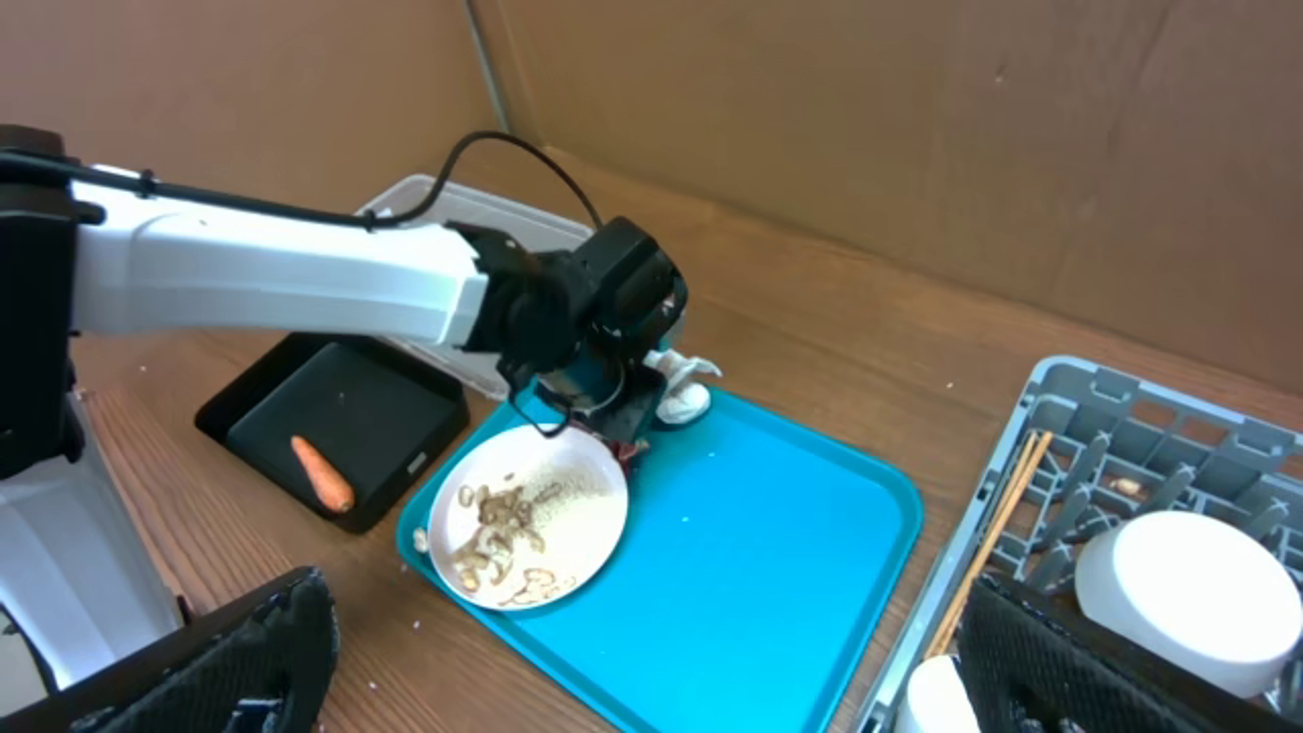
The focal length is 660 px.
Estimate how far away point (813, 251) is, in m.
0.81
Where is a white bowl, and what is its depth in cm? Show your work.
Pixel: (514, 450)
Edge pixels: (433, 511), (624, 526)
Size in the image = sqrt((624 - 433)^2 + (526 - 511)^2) = 192 px
True size ≈ 18.5 cm
Distance from the camera = focal length * true size / size in the image = 660 * 18.5 / 192 = 63.6 cm
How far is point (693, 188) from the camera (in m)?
0.92
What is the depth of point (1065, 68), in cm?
53.7
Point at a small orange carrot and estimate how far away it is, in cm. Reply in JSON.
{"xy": [332, 489], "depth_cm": 63.7}
